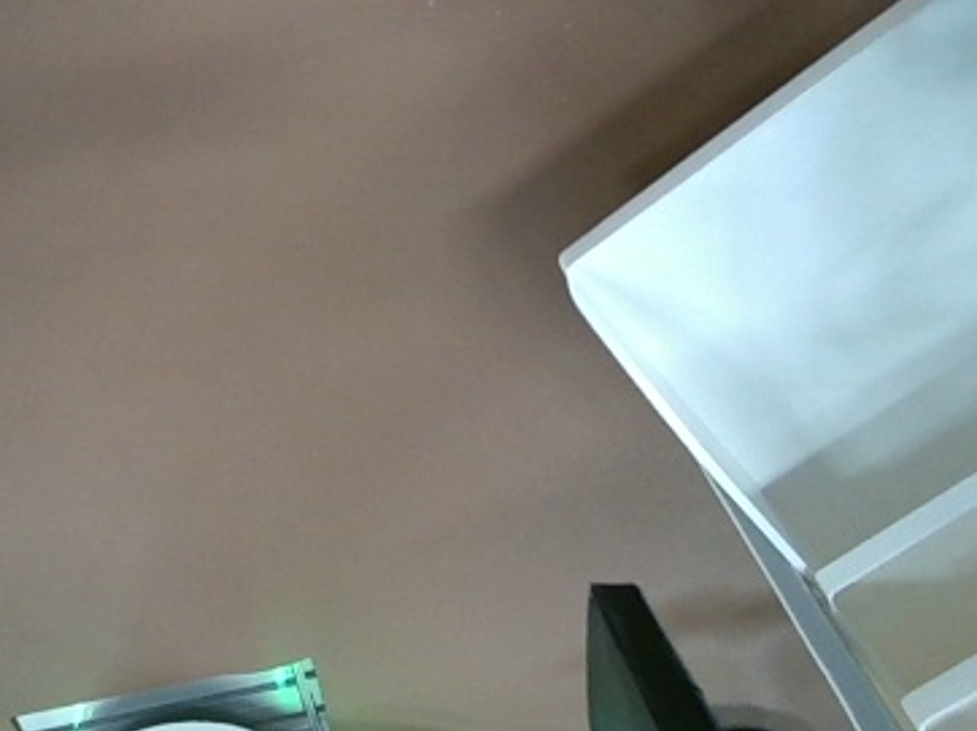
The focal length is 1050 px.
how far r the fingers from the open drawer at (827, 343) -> 39.2 cm
